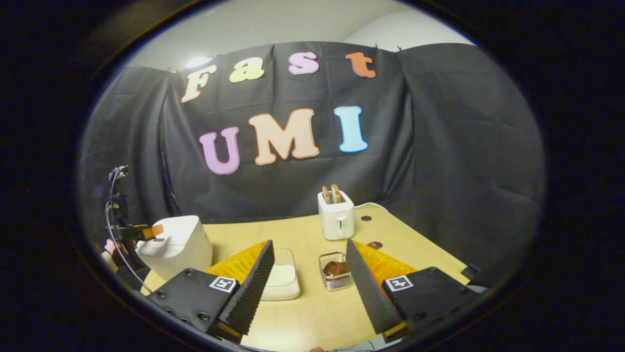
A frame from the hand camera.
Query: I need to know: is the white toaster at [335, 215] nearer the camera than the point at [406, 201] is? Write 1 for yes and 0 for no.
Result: 1
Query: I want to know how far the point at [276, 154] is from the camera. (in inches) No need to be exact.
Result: about 33in
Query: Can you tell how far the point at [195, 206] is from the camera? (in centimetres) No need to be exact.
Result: about 77cm
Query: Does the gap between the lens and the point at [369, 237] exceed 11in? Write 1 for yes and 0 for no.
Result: 1
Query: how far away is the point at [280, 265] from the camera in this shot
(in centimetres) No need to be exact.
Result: about 46cm
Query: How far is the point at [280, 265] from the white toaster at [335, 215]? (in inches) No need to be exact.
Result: about 11in
